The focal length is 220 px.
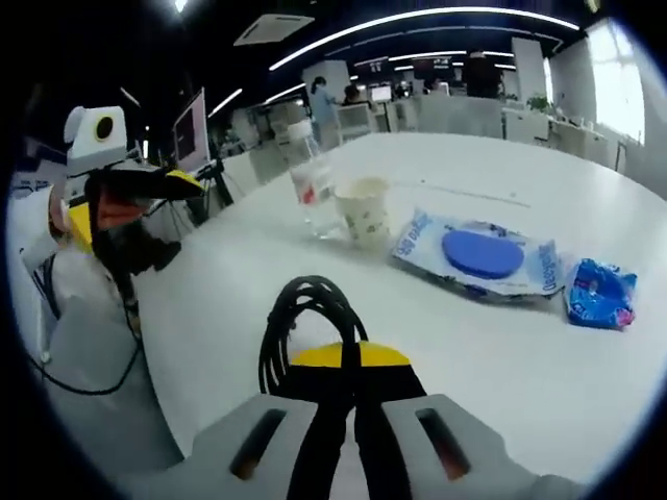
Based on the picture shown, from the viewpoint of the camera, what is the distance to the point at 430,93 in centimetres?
212.6

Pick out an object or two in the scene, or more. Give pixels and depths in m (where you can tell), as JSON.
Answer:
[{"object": "flat wipes pack", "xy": [482, 258], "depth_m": 0.220}, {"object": "small blue packet", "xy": [598, 295]}]

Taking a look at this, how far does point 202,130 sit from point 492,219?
0.75 m

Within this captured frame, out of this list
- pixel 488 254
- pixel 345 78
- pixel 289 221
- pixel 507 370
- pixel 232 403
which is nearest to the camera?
pixel 507 370

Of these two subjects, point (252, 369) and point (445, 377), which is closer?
point (445, 377)

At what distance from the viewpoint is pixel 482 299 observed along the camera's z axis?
0.19 meters

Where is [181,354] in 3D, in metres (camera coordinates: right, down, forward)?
(-0.217, 0.149, 0.202)

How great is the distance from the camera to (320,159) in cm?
28.3

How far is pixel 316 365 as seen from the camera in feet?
0.26

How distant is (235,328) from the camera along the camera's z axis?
232 mm

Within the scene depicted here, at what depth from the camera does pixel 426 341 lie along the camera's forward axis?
0.18 meters

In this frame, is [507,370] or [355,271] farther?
[355,271]

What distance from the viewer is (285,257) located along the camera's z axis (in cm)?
33.0

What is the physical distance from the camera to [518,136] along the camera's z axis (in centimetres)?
191.5

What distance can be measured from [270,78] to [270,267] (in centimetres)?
541.4

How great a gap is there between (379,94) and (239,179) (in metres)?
2.56

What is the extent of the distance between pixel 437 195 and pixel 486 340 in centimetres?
29.4

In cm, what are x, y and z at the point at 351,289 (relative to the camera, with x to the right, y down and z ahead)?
(0.6, 5.4, 25.1)
